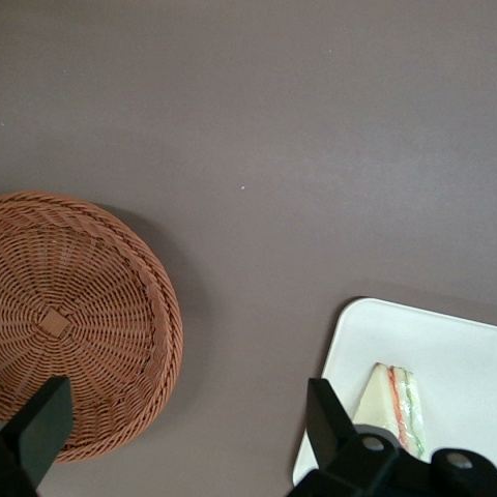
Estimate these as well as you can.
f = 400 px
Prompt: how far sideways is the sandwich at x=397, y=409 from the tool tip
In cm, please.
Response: 20.5 centimetres to the right.

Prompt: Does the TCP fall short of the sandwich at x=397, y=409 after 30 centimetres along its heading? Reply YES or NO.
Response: NO.

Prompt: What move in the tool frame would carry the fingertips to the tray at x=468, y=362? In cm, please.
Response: 30.0 centimetres to the right, 12.3 centimetres down and 28.3 centimetres forward.

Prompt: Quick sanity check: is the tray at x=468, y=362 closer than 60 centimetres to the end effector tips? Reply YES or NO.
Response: YES.

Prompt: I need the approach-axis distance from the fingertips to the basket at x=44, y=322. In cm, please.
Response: 27.6 centimetres.

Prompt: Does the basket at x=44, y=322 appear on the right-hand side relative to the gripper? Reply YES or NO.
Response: NO.

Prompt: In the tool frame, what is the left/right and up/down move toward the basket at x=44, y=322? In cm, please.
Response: 18.5 centimetres to the left and 7.0 centimetres down.

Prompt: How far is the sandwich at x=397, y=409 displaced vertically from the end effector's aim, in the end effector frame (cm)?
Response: 16.1 centimetres down.

